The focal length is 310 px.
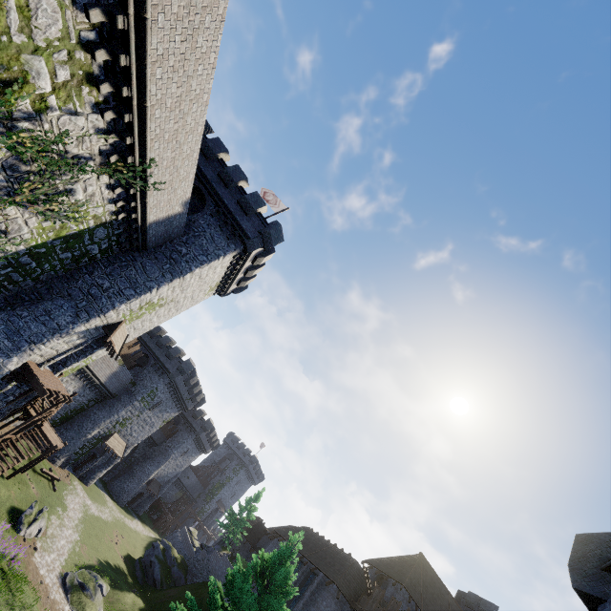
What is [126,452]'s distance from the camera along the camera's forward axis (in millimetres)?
41688

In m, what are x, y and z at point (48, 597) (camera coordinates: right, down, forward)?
(-15.38, 17.44, 18.27)

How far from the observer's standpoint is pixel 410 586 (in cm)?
3459

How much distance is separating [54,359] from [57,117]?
1430cm

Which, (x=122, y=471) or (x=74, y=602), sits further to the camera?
(x=122, y=471)

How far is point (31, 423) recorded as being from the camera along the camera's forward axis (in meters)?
21.4

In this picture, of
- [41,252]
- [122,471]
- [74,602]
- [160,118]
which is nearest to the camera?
[160,118]

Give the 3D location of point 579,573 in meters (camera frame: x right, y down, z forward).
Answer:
(8.53, 8.32, 9.49)

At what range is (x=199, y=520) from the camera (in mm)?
64312

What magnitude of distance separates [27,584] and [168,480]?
44.5 m

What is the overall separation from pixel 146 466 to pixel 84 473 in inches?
512

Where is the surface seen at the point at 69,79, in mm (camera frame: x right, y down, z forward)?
(-6737, -6438, 8711)

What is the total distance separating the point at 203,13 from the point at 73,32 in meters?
3.50

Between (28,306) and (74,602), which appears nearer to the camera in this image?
(28,306)

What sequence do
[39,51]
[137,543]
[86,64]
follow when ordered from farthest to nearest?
[137,543] > [86,64] > [39,51]

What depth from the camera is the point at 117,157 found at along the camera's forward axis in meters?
12.0

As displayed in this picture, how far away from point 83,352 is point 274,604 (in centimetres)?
1903

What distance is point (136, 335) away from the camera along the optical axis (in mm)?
25359

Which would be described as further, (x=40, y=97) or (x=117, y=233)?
(x=117, y=233)

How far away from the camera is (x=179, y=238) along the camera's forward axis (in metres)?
20.4

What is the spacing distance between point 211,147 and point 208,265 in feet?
29.9

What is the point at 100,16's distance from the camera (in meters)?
7.79

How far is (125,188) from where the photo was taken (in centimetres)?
1371
